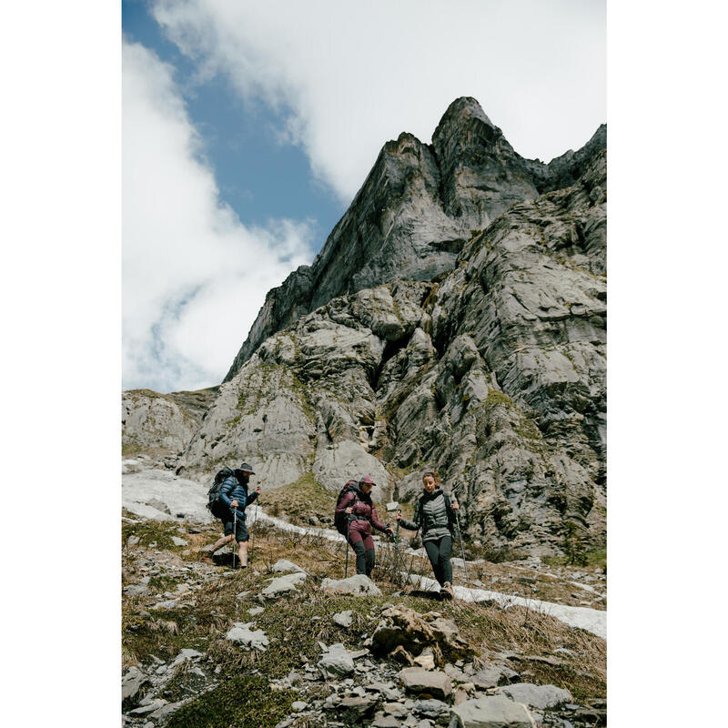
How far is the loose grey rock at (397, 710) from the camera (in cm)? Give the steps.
Edge pixels: (382, 705), (408, 713)
Actual size: about 25.1 cm
Size in the image = sqrt((408 - 382)^2 + (713 - 705)^2) = 27 px
Focal length: about 440 px
Distance from the camera = focal length * actual size / size in the image = 440 * 25.1 / 27 = 409.0 cm
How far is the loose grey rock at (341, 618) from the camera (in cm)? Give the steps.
Edge pixels: (332, 618), (353, 618)
Actual size: about 29.9 cm
Size in the image = 353 - 332 = 21 px
Distance from the camera = focal length * actual size / size in the image = 440 * 29.9 / 21 = 626.5 cm
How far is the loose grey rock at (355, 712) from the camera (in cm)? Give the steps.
Edge pixels: (336, 709), (376, 709)
Actual size: about 36.4 cm
Size in the image = 376 - 336 = 40 px
Distance from the camera = focal length * actual size / size in the image = 440 * 36.4 / 40 = 400.4 cm
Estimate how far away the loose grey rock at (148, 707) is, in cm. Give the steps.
Edge pixels: (131, 716), (164, 699)
Actual size: about 35.6 cm
Size in the image = sqrt((164 - 131)^2 + (716 - 699)^2) = 37 px
Distance from the camera = focal length * actual size / size in the image = 440 * 35.6 / 37 = 423.4 cm
